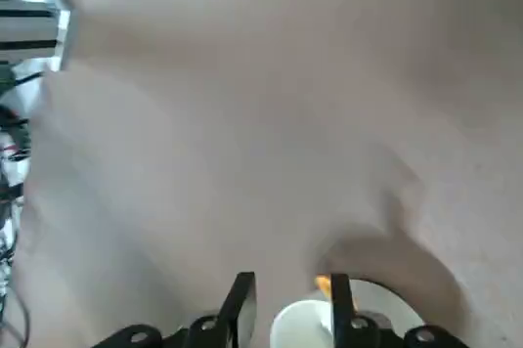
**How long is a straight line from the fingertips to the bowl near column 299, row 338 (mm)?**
147 millimeters

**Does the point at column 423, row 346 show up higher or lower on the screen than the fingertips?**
lower

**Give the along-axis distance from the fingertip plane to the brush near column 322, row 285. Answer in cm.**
8.7 centimeters

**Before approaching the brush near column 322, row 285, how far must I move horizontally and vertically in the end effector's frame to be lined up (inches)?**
0.5 inches to the right; 1.5 inches down

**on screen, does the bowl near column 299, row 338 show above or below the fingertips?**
below

